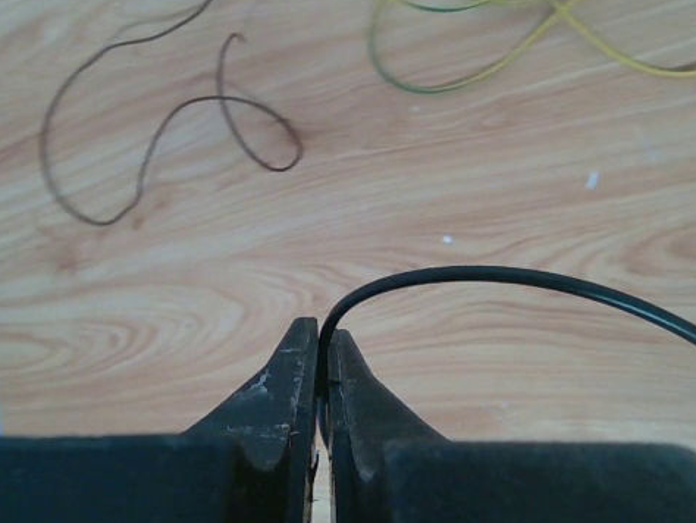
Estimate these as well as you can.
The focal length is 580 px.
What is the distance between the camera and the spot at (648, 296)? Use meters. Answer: Somewhere near 0.23 m.
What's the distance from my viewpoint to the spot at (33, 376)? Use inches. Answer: 15 in or so.
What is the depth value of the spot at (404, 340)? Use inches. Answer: Roughly 11 in.
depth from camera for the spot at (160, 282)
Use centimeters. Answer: About 34 cm.
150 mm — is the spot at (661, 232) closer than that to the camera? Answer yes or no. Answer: no
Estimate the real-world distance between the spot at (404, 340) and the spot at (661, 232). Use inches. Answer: Approximately 5 in.
